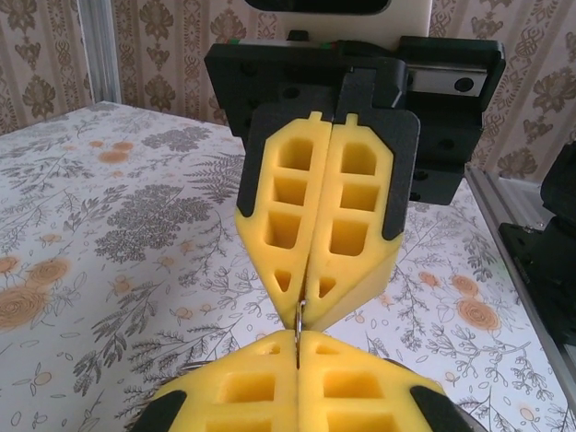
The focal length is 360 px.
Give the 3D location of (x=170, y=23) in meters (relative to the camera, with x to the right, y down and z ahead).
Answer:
(-0.219, -0.358, 0.664)

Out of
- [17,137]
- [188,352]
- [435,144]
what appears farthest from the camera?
[17,137]

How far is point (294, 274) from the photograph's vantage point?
103 mm

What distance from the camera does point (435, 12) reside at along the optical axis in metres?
0.56

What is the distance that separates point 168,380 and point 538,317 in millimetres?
344

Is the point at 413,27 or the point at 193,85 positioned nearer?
the point at 413,27

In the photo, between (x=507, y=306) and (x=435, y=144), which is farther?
(x=507, y=306)

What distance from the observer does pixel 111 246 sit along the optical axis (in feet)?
1.16

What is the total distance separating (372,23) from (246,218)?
79 millimetres

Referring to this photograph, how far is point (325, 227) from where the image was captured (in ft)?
0.34

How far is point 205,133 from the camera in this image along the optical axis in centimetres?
64.0

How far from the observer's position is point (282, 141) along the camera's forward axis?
114 millimetres

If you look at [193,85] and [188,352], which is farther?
[193,85]

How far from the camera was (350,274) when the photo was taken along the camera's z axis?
0.10m

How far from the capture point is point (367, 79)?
0.378 ft

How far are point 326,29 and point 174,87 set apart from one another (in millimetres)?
672

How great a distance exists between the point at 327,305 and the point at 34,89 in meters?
0.71

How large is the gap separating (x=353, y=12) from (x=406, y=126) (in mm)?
44

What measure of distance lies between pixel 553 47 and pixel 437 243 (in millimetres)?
394

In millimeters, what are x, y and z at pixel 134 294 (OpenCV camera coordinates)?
(-131, 67, 304)

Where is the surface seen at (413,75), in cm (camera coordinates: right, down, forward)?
(4.5, -5.0, 12.7)

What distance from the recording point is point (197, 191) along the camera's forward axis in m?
0.47

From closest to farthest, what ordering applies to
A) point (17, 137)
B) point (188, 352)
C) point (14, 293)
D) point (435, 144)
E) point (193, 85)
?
1. point (435, 144)
2. point (188, 352)
3. point (14, 293)
4. point (17, 137)
5. point (193, 85)
